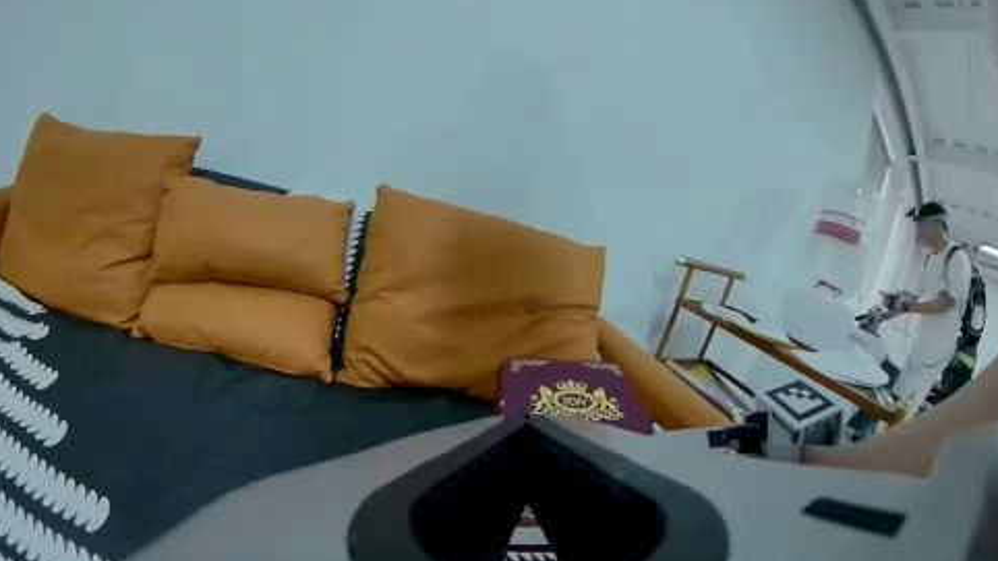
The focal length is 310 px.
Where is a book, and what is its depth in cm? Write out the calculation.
Position in the image: (574, 398)
Edges: (499, 381), (641, 401)
Span in the image = √((641 - 499)² + (401 - 381)²) = 143 px
Real span ≈ 16.4 cm
Depth = focal length × real span / span in the image = 310 × 16.4 / 143 = 35.6 cm
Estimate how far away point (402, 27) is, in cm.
59.3
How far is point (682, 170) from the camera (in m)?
0.942
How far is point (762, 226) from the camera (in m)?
1.159
